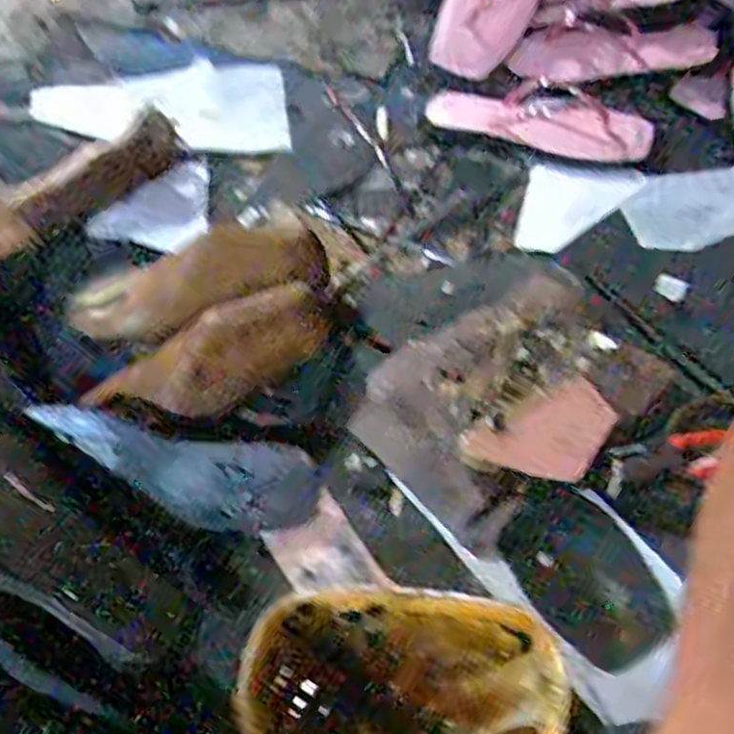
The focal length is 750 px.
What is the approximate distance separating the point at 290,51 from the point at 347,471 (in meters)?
0.57

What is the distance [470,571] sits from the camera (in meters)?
0.58

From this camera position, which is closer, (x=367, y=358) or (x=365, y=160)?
(x=367, y=358)

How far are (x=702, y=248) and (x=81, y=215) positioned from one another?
62.9 centimetres

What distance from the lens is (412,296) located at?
733 mm

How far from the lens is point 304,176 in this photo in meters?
0.83

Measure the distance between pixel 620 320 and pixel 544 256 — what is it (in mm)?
111

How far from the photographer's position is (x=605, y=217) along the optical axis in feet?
2.64

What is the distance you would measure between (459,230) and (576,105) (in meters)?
0.19

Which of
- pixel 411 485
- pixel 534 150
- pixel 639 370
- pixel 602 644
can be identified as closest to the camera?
pixel 602 644

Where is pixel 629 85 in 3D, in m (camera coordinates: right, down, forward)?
(0.324, -0.346, 0.950)

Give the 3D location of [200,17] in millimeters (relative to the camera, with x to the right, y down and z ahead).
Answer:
(-207, -433, 951)

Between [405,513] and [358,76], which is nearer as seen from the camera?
[405,513]

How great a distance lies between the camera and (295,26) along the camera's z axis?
3.156ft

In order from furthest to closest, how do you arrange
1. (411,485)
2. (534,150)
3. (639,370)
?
(534,150), (639,370), (411,485)

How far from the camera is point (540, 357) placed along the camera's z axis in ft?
2.27

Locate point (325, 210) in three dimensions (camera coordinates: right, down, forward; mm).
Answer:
(-44, -167, 814)

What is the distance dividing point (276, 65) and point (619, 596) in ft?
2.31

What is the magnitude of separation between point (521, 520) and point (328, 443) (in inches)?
6.66

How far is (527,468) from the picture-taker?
23.80 inches

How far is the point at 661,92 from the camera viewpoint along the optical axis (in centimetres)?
94.5

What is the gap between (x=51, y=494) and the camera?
56.7 cm

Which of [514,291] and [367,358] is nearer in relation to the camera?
[367,358]
